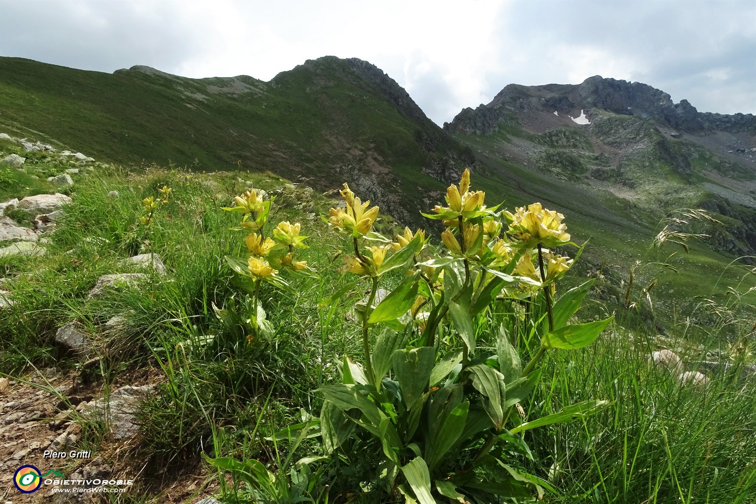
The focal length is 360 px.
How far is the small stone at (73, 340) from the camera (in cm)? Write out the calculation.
Edge pixels: (57, 329), (91, 348)
Physical size ~ 27.5 cm
Apparent size = sqrt((91 - 57)**2 + (348 - 329)**2) = 39 px
Depth = focal length * physical size / apparent size = 360 * 27.5 / 39 = 253.8 cm
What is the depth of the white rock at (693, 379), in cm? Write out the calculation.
Edge pixels: (676, 378), (709, 378)
Physical size ~ 17.0 cm
Apparent size = 709 - 676 = 33 px
Depth = focal length * physical size / apparent size = 360 * 17.0 / 33 = 185.5 cm
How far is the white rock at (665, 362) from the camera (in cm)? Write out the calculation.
Edge pixels: (652, 353), (683, 366)
Physical size ~ 19.9 cm
Apparent size = sqrt((683 - 652)**2 + (366 - 353)**2) = 34 px
Depth = focal length * physical size / apparent size = 360 * 19.9 / 34 = 210.7 cm
